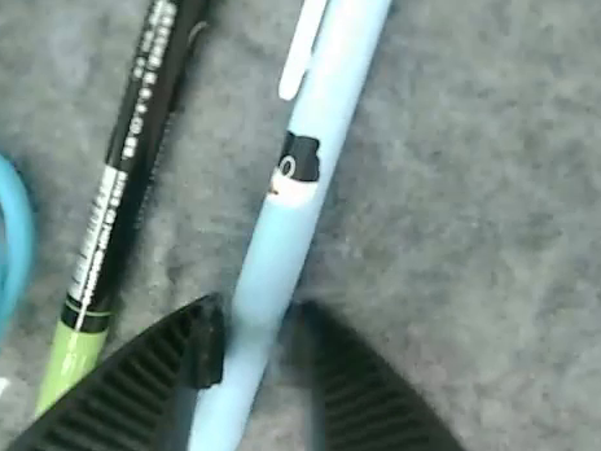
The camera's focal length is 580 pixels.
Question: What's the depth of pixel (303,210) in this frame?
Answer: It's about 0.115 m away.

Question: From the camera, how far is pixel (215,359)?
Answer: 0.116 m or so.

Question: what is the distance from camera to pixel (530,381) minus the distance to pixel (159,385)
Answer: 0.026 m behind.

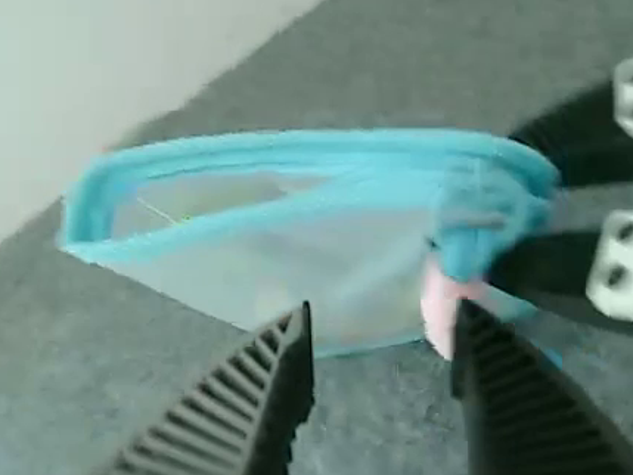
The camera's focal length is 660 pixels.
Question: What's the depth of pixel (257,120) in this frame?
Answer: It's about 0.498 m away.

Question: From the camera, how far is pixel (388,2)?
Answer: 0.516 m or so.

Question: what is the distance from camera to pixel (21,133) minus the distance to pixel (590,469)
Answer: 0.399 m behind.

